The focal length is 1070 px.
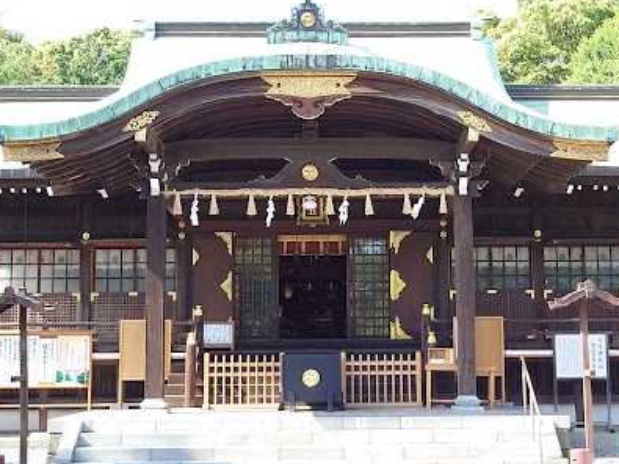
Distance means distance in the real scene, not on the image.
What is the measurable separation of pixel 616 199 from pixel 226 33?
8.42 m

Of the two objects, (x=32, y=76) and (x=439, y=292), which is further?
(x=32, y=76)

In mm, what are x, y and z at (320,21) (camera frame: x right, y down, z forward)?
(161, -3103, 15640)

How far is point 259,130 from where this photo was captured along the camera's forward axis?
16089mm

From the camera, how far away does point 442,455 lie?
13031mm

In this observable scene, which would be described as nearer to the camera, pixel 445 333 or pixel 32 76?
pixel 445 333

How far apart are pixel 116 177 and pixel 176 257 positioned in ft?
6.36

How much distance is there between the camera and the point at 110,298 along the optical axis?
57.6 ft

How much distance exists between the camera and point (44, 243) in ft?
57.5

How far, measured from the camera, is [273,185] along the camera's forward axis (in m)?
14.5

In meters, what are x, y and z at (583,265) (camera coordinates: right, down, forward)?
(4.56, 0.56, 17.66)

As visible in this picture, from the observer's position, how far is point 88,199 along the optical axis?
57.6ft

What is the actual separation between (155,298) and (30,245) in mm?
4140

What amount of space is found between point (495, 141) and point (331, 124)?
2.86 meters

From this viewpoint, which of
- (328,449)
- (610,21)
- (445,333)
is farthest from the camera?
(610,21)

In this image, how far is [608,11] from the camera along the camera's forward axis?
1435 inches

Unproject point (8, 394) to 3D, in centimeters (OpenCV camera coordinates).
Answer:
(-470, 253, 1688)

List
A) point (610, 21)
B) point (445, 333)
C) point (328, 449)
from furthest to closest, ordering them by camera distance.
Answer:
point (610, 21), point (445, 333), point (328, 449)

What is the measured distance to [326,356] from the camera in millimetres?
14342

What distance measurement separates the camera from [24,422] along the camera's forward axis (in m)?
13.2

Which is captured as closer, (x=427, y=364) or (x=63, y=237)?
(x=427, y=364)

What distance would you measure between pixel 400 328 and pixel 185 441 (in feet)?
16.7

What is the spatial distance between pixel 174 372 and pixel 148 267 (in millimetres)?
1952
